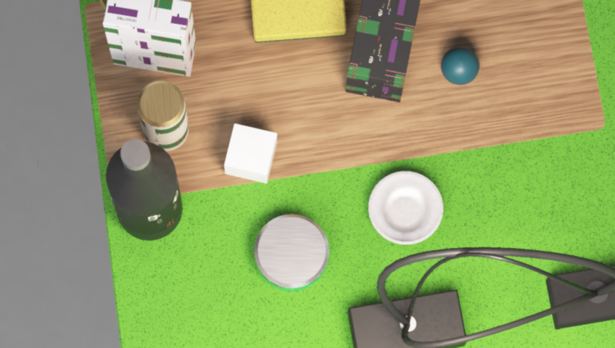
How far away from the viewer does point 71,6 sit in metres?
3.915

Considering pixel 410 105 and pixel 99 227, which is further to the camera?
pixel 99 227

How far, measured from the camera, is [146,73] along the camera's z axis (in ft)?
9.581

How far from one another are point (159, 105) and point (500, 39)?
1.402ft

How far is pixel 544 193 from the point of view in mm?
2897

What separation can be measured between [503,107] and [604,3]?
17.5 cm

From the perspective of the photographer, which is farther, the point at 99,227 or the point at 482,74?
the point at 99,227

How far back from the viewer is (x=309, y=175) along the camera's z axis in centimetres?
289.8

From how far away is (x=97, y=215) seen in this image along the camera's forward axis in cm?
384.8

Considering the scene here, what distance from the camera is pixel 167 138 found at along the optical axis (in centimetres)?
283.1

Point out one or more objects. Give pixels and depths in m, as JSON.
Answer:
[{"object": "bowl", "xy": [405, 207], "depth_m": 2.888}, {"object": "ball", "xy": [460, 65], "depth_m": 2.881}]

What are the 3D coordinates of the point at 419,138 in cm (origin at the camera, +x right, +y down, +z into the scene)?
(13.0, -4.2, 290.8)

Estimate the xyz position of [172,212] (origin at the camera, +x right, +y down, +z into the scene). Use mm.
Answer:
(-150, 43, 2796)

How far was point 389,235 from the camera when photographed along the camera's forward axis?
2.865m

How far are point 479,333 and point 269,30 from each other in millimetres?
459

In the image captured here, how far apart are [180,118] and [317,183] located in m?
0.205

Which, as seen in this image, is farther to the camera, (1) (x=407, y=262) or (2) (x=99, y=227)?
(2) (x=99, y=227)

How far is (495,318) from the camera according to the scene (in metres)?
2.867
